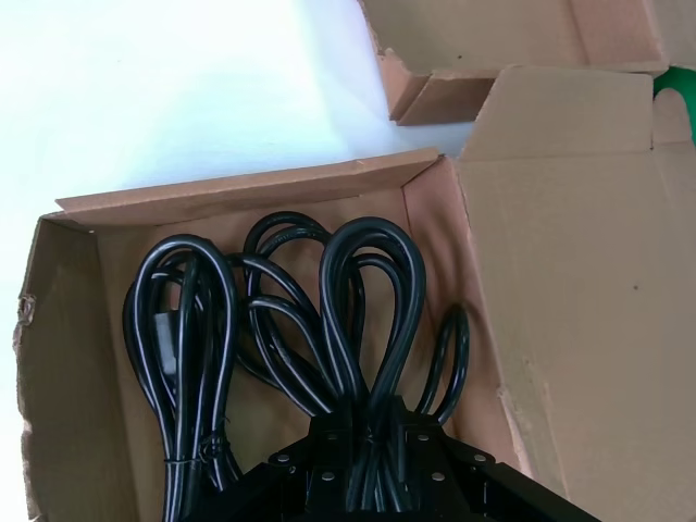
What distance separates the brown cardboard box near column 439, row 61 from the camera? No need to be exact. 286 mm
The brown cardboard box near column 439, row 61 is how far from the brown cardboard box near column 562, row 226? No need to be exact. 138 mm
